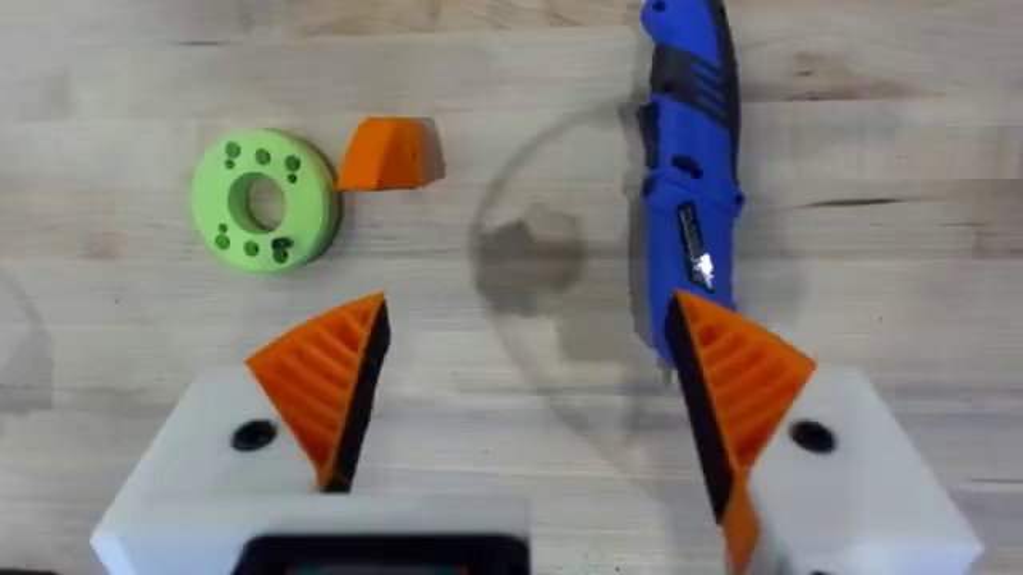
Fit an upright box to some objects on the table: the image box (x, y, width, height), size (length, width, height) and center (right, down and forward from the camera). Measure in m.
- orange plastic block: [337, 117, 90, 75], [0.037, 0.026, 0.089], [-0.066, -0.074, 0.320] m
- green plastic ring: [192, 129, 148, 144], [0.090, 0.083, 0.022], [-0.151, -0.054, 0.368] m

